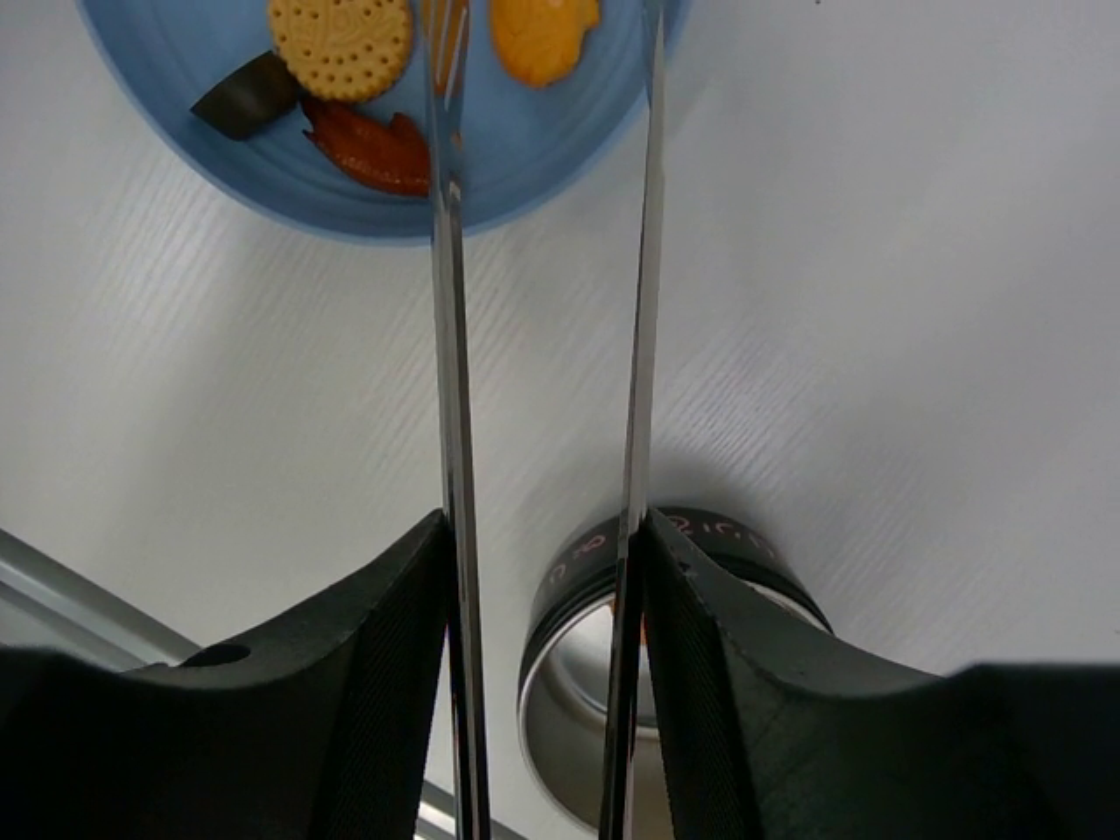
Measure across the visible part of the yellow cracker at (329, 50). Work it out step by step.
True size: about 4.4 cm
Endpoints: (277, 50), (410, 50)
Apparent size = 410 - 277 = 133 px
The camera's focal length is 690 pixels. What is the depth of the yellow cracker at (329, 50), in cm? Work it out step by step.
Distance from the camera = focal length * true size / apparent size = 690 * 4.4 / 133 = 22.8 cm
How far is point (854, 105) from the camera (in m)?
0.241
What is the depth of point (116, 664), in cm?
31.4
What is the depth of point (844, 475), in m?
0.280
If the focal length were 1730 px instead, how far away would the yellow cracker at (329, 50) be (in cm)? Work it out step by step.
Distance from the camera = focal length * true size / apparent size = 1730 * 4.4 / 133 = 57.2 cm
